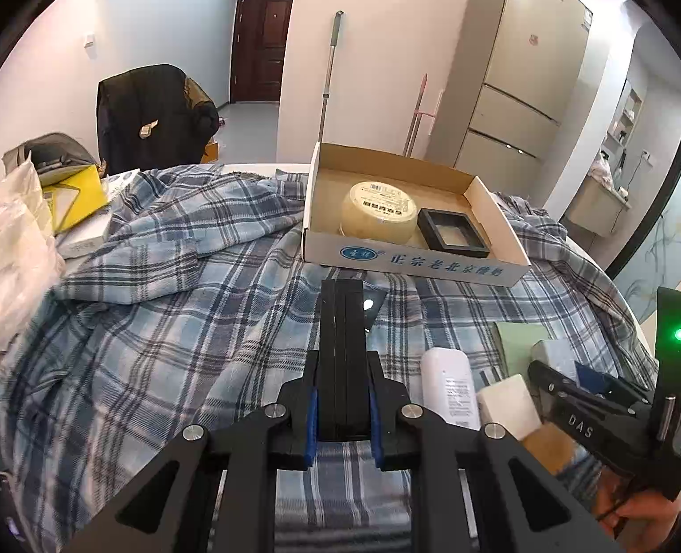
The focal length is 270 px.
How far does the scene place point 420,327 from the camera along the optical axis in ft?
0.69

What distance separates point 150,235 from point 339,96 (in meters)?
1.51

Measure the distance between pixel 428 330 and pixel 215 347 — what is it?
0.547ft

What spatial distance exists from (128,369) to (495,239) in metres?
0.40

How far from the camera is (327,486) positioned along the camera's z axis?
12.3 cm

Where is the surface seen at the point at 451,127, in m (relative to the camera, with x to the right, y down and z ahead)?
(0.585, -0.800, 1.213)

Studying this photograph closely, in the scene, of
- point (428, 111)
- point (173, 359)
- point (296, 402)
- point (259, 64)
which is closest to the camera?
point (296, 402)

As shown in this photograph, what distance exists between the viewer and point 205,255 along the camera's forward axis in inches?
8.95

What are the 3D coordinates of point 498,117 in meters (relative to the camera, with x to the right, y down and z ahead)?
(0.730, -0.755, 0.957)

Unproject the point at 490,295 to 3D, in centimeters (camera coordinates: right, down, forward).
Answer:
(15.8, 1.9, 25.6)

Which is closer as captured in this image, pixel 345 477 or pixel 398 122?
pixel 345 477

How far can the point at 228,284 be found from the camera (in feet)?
0.70

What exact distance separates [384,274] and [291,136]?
5.149ft

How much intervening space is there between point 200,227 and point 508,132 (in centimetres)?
138.7

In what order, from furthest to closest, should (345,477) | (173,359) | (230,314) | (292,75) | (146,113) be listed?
(292,75) > (146,113) > (230,314) > (173,359) > (345,477)

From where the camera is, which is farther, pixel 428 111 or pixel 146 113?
pixel 428 111

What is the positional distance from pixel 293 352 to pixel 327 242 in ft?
0.30

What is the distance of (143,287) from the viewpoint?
0.18 meters

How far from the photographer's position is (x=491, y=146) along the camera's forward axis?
3.533ft

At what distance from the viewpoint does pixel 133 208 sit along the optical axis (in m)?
0.24

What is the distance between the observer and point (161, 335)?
16.9 cm

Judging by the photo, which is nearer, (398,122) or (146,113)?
(146,113)

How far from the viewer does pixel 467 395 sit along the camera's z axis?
15.9 cm
